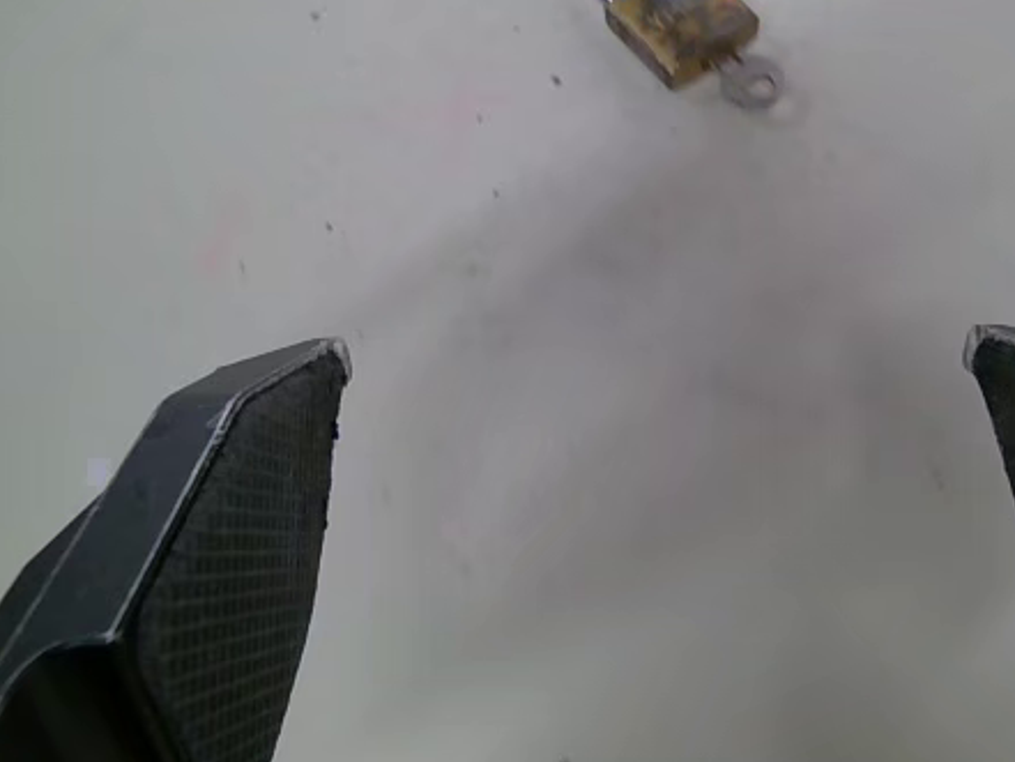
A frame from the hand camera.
Q: With the gripper opened to 1in, will the key fit between the fingers? Format: JSON
A: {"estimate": true}
Q: Checking: how far is the key from my camera right now, in inches? Format: JSON
A: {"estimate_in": 7.1}
